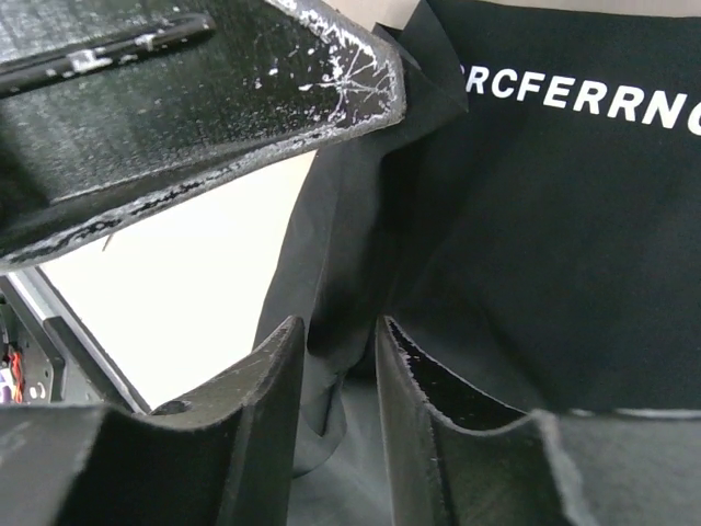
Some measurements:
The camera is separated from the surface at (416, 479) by 6.2 centimeters.
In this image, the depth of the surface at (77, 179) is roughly 7.1 centimeters.
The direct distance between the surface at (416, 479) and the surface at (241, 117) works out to 6.4 centimeters.
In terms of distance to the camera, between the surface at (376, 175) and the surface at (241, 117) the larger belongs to the surface at (376, 175).
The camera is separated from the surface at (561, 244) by 12.2 centimeters.
